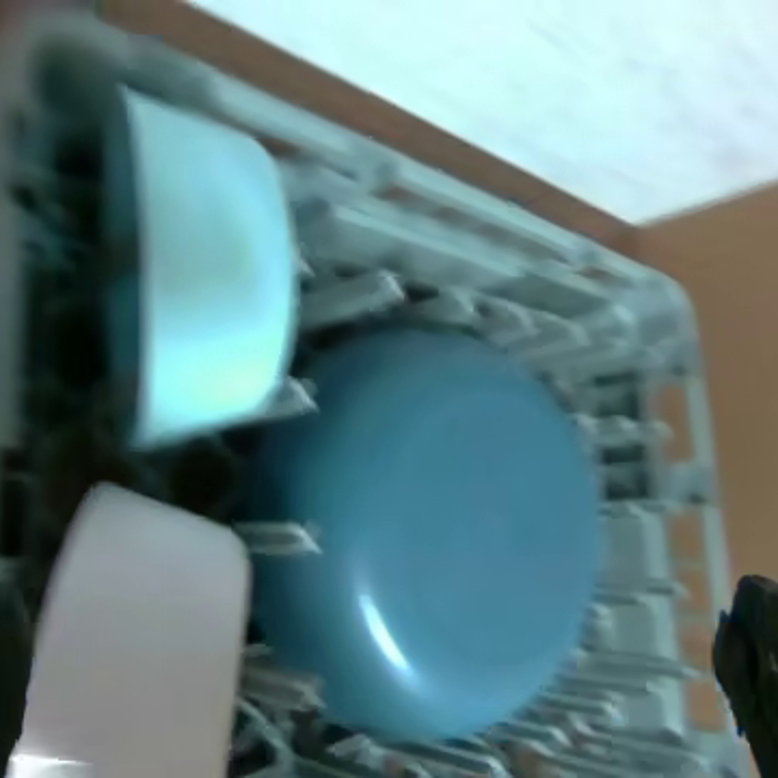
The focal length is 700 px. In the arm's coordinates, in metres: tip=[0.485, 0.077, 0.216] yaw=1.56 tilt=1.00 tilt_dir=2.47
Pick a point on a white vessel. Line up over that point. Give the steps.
White vessel: at (135, 636)
Spot straight below the gripper: (58, 621)
Gap right in the picture ≈ 0.019 m
Gap up in the picture ≈ -0.004 m
Picture right, in the arm's axes = (cos(yaw), sin(yaw)) = (cos(1.56), sin(1.56)) = (0.011, 1.000)
Picture up, in the arm's axes = (-sin(yaw), cos(yaw)) = (-1.000, 0.011)
Move = gap right × picture right + gap up × picture up = 0.019 × (0.011, 1.000) + (-0.004) × (-1.000, 0.011) = (0.004, 0.019) m
New position = tip + move = (0.485, 0.077) + (0.004, 0.019) = (0.489, 0.096) m
Distance to move = √(0.004² + 0.019²) = 0.019 m
Lined up before the move (within 0.02 m)? 0.019 < 0.02, so yes
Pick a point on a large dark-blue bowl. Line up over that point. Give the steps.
Large dark-blue bowl: at (424, 543)
Spot straight below the gripper: (58, 621)
Gap right in the picture ≈ 0.150 m
Gap up in the picture ≈ 0.028 m
Picture right, in the arm's axes = (cos(yaw), sin(yaw)) = (cos(1.56), sin(1.56)) = (0.011, 1.000)
Picture up, in the arm's axes = (-sin(yaw), cos(yaw)) = (-1.000, 0.011)
Move = gap right × picture right + gap up × picture up = 0.150 × (0.011, 1.000) + 0.028 × (-1.000, 0.011) = (-0.026, 0.150) m
New position = tip + move = (0.485, 0.077) + (-0.026, 0.150) = (0.459, 0.227) m
Distance to move = √((-0.026)² + 0.150²) = 0.152 m
Lined up before the move (within 0.02 m)? 0.152 ≥ 0.02, so no
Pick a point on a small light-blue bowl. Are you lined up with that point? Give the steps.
Small light-blue bowl: at (199, 269)
Spot straight below the gripper: (58, 621)
Gap right in the picture ≈ 0.019 m
Gap up in the picture ≈ 0.093 m
Picture right, in the arm's axes = (cos(yaw), sin(yaw)) = (cos(1.56), sin(1.56)) = (0.011, 1.000)
Picture up, in the arm's axes = (-sin(yaw), cos(yaw)) = (-1.000, 0.011)
Move = gap right × picture right + gap up × picture up = 0.019 × (0.011, 1.000) + 0.093 × (-1.000, 0.011) = (-0.093, 0.020) m
New position = tip + move = (0.485, 0.077) + (-0.093, 0.020) = (0.392, 0.097) m
Distance to move = √((-0.093)² + 0.020²) = 0.095 m
Lined up (within 0.02 m)? 0.095 ≥ 0.02, so no
